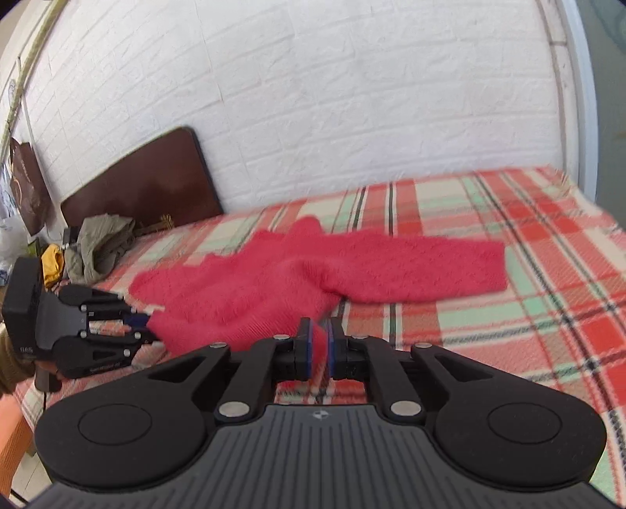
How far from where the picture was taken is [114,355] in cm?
22.1

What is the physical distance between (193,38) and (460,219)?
0.657m

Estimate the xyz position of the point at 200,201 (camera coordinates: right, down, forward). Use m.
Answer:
(-0.305, -0.132, 0.689)

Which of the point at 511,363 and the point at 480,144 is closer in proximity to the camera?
the point at 511,363

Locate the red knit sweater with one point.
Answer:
(282, 278)

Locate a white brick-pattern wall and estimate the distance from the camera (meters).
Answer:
(313, 98), 0.521 meters

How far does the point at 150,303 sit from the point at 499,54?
0.760 m

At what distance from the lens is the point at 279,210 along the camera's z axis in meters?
0.564

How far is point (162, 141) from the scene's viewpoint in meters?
0.619

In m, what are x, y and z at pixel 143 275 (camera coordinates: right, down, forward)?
(-0.324, 0.040, 0.466)

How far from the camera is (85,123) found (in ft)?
2.127

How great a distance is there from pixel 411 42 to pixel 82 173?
1074 millimetres

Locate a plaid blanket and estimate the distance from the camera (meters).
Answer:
(528, 282), 0.226 meters

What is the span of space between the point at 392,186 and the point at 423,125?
0.478 feet

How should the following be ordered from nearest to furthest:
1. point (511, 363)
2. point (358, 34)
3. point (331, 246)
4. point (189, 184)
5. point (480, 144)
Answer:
point (511, 363) < point (331, 246) < point (358, 34) < point (480, 144) < point (189, 184)

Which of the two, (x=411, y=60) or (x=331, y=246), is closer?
(x=331, y=246)

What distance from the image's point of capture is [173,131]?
0.599 meters

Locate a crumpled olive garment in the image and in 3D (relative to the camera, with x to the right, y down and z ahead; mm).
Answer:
(102, 247), at (-570, -17, 608)

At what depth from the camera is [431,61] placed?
0.430 metres

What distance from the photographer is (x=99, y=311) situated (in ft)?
0.829

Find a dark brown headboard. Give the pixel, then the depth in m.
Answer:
[149, 180], 0.689 m

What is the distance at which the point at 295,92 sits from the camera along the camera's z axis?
1.711 ft
